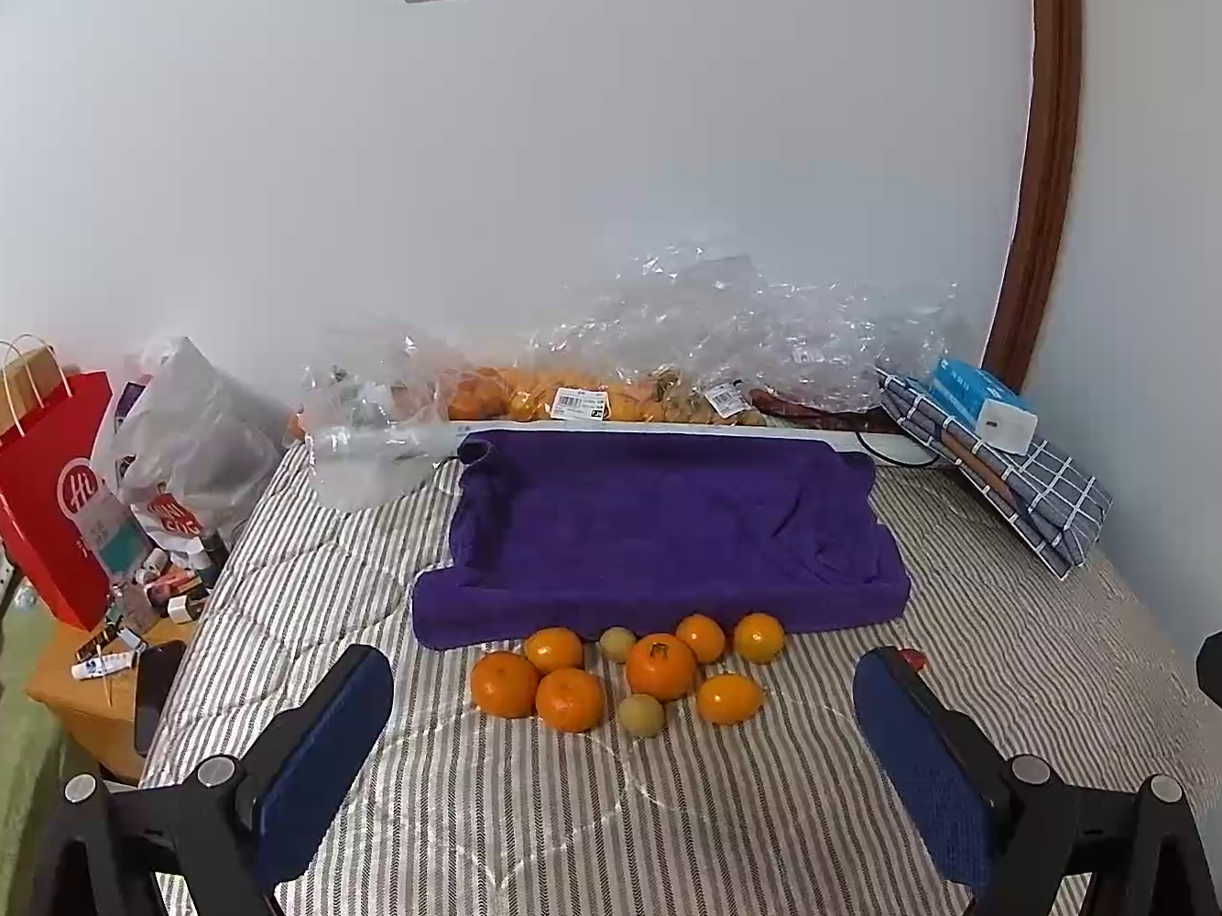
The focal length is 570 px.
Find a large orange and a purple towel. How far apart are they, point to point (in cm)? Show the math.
Large orange: pixel (661, 662), depth ~ 32.3 cm
Purple towel: pixel (585, 534), depth ~ 45.5 cm
Gap in the image plane ~ 8.5 cm
Depth gap = 45.5 - 32.3 = 13.2 cm
Distance = sqrt(gap in the image plane**2 + depth gap**2) = sqrt(8.5**2 + 13.2**2) = 15.7 cm
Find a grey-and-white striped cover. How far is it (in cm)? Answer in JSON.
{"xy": [504, 881], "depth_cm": 23.5}
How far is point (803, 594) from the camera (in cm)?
37.1
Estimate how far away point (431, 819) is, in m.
0.258
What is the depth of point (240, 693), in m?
0.301
